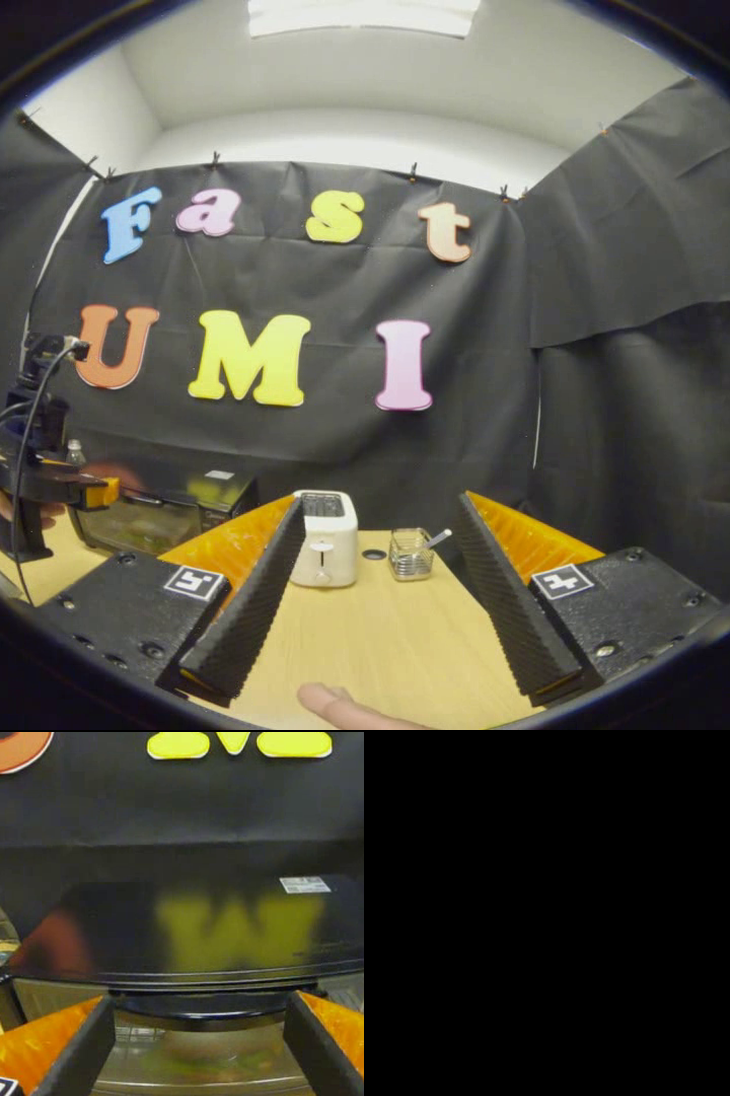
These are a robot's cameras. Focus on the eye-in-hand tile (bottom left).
- Which is closest to the camera between the black electric oven at x=211, y=929 and point x=341, y=849?
= black electric oven at x=211, y=929
- Need to know the nearer one: point x=237, y=756 or point x=336, y=958.
= point x=336, y=958
- Which lies at a shorter distance from the camera: point x=71, y=825 or point x=243, y=980?
= point x=243, y=980
- camera to point x=262, y=788 distance pls
Answer in meters. A rough figure will do.
= 0.59
- How far is point x=138, y=943 from where the picture was taken, in meters? A rough figure will do.
= 0.28
- Now find how far the black electric oven at x=211, y=929 is from point x=341, y=849. Answer in meters. A rough figure will do.
= 0.42
